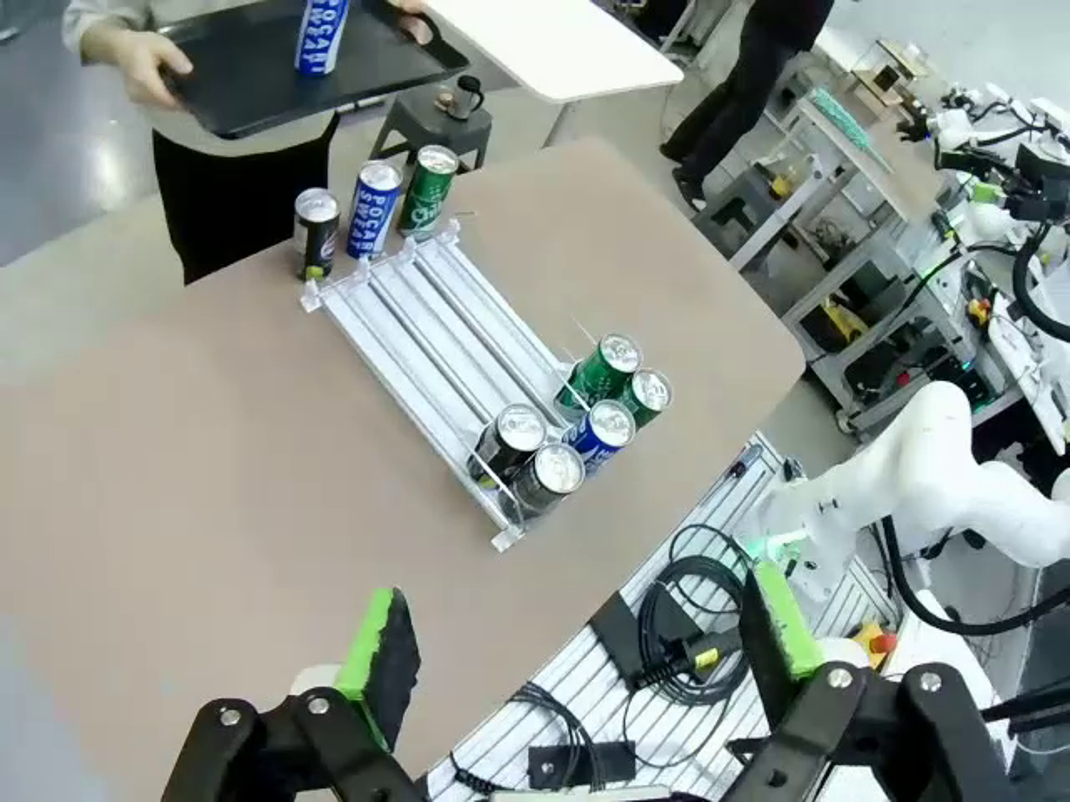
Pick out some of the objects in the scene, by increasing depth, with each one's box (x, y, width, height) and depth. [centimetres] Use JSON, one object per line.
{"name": "black soda can", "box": [468, 403, 79, 87], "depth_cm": 57.1}
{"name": "black soda can", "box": [503, 443, 82, 82], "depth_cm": 57.6}
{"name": "blue soda can", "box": [294, 0, 55, 75], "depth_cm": 58.3}
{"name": "blue soda can", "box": [562, 399, 73, 77], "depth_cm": 59.8}
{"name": "black soda can", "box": [293, 187, 46, 94], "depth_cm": 61.8}
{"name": "green soda can", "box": [619, 369, 53, 59], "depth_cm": 64.0}
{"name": "blue soda can", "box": [346, 160, 57, 99], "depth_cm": 65.5}
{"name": "green soda can", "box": [555, 334, 87, 82], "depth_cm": 65.6}
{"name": "green soda can", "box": [398, 145, 62, 94], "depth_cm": 69.6}
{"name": "white can rack", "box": [301, 221, 272, 330], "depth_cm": 73.8}
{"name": "gray metal workbench", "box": [428, 434, 470, 368], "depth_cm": 76.7}
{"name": "white table", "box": [428, 0, 254, 145], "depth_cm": 124.3}
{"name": "gray stool", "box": [369, 85, 123, 84], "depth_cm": 166.1}
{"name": "white table", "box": [772, 97, 171, 125], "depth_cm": 189.8}
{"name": "gray stool", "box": [692, 165, 89, 104], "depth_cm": 259.5}

